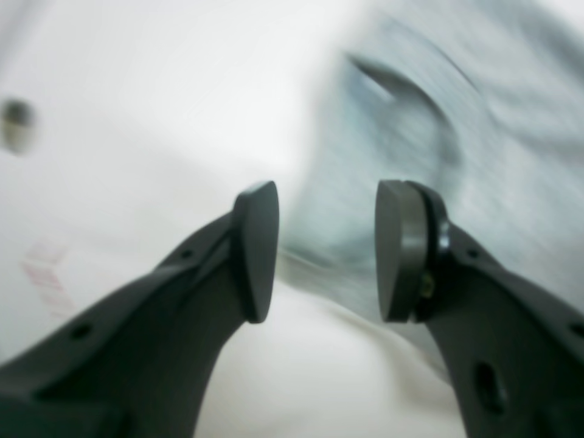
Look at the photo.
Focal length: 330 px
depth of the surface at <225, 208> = 296mm
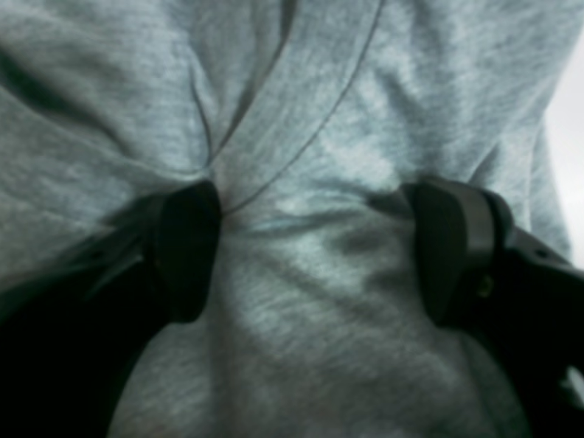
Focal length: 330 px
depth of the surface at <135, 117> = 99mm
